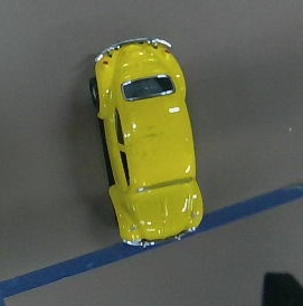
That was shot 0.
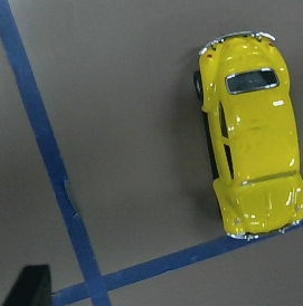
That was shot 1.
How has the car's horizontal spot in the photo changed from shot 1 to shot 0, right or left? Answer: Left.
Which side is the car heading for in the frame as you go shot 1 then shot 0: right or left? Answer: Left.
